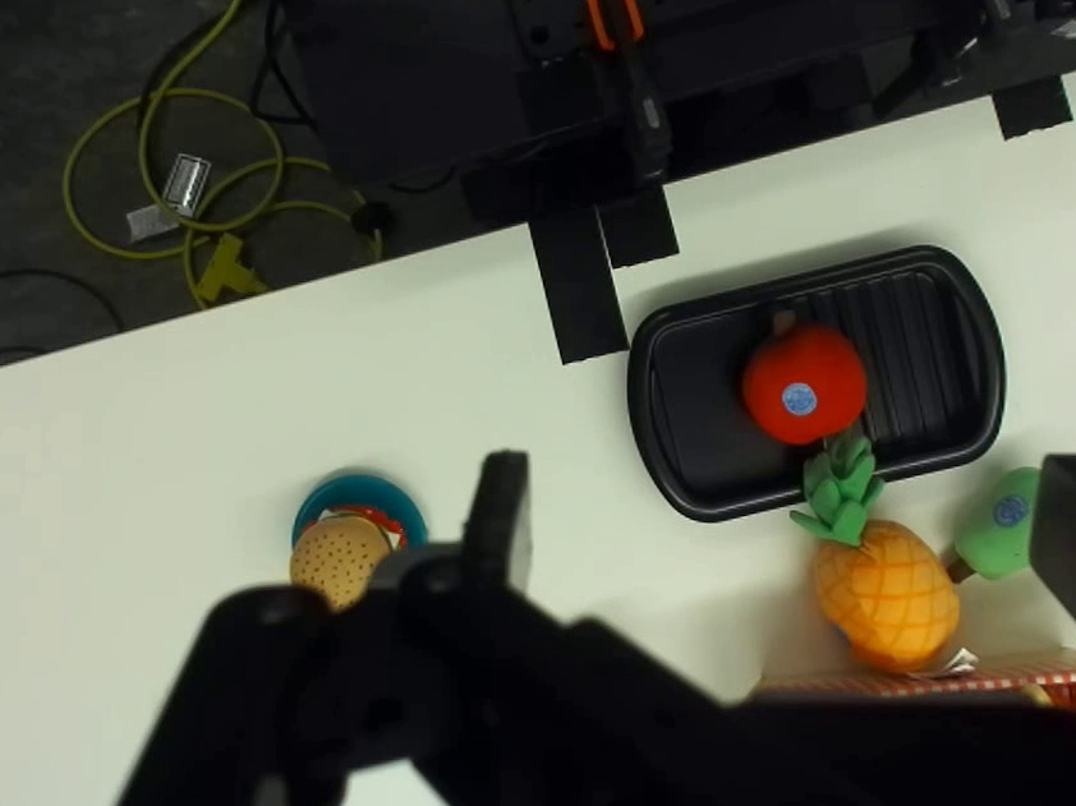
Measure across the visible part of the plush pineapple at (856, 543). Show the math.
Actual span ≈ 14.6 cm
Endpoints: (807, 463), (928, 662)
Span in the image = √((928 - 807)² + (662 - 463)²) = 233 px
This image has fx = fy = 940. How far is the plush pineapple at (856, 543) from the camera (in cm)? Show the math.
Distance = focal length · actual span / span in the image = 940 · 14.6 / 233 = 58.9 cm
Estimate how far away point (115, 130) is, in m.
1.505
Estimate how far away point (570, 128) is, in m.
0.581
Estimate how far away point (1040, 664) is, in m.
0.617
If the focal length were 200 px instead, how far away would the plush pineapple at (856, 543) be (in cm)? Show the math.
Distance = focal length · actual span / span in the image = 200 · 14.6 / 233 = 12.5 cm
